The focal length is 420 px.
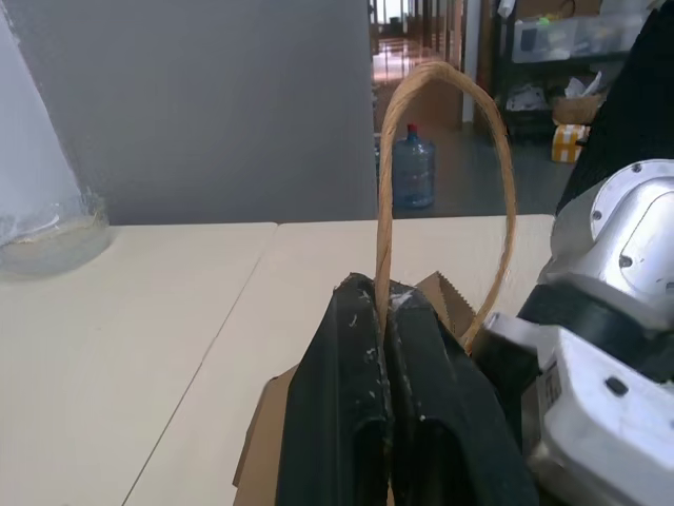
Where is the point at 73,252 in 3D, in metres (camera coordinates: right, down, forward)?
(-0.362, -0.006, 0.569)

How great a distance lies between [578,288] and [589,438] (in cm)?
9.3

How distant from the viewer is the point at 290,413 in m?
0.063

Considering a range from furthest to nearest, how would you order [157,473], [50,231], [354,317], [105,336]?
[50,231], [105,336], [157,473], [354,317]

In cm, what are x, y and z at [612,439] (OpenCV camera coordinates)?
(6.2, 4.1, 9.4)

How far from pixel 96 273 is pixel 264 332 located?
29.4cm

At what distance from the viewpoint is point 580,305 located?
0.167m

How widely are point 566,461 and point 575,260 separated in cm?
10.5

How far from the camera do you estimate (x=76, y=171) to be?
73.3cm

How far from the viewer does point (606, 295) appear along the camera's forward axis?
16.5cm

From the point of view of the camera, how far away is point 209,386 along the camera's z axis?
36.5cm

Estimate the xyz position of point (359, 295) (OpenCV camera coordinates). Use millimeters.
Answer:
(4, 8, 80)

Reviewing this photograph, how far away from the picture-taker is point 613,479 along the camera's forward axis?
0.312 ft

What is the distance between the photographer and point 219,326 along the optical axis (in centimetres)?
43.7

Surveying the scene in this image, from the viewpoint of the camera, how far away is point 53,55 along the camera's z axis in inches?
24.92

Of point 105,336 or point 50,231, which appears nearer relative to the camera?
point 105,336

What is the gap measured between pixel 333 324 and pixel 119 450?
0.324m

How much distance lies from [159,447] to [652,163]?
35.7 cm

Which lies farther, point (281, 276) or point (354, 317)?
point (281, 276)

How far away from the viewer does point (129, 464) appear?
30.5 centimetres

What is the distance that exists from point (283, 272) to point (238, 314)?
3.42 inches

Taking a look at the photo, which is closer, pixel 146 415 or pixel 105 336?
pixel 146 415

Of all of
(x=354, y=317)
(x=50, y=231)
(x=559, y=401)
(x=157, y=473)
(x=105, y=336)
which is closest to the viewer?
(x=354, y=317)
